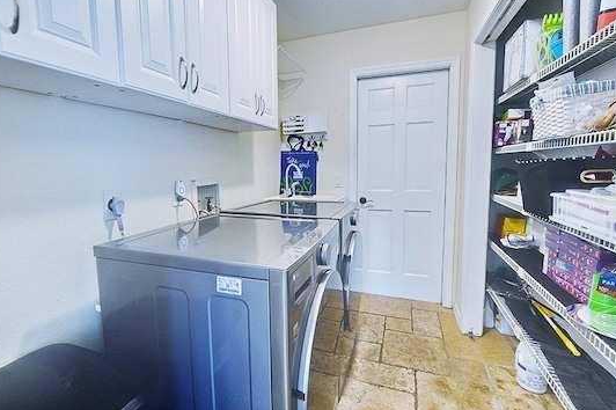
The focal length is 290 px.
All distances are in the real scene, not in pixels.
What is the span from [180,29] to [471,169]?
193 centimetres

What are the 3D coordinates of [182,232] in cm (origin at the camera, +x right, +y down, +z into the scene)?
(-60, 13, 134)

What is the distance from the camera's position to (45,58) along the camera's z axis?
0.67m

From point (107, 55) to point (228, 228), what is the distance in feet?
2.77

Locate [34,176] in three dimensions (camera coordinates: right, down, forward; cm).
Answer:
(-92, -10, 92)

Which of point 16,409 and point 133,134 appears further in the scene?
point 133,134

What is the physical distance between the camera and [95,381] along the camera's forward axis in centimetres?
78

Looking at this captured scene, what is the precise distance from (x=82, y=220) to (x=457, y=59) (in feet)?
8.94

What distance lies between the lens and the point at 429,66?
2384 mm

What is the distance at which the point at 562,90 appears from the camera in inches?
43.9

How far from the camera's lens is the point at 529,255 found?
1.74 m

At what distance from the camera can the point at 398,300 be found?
8.92ft

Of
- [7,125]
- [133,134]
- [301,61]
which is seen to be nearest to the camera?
[7,125]

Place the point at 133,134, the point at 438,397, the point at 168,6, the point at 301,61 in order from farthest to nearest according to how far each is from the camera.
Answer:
the point at 301,61 > the point at 438,397 > the point at 133,134 > the point at 168,6

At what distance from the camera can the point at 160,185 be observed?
143cm

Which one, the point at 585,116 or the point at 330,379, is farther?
the point at 330,379

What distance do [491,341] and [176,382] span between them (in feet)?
6.86

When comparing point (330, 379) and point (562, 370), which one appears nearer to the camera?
point (562, 370)

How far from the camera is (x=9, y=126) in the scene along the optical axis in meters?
0.86

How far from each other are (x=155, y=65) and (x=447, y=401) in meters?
2.07

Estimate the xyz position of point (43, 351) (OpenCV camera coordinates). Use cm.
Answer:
(-87, 48, 92)

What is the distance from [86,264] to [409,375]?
1774 mm

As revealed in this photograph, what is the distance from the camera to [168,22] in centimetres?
103
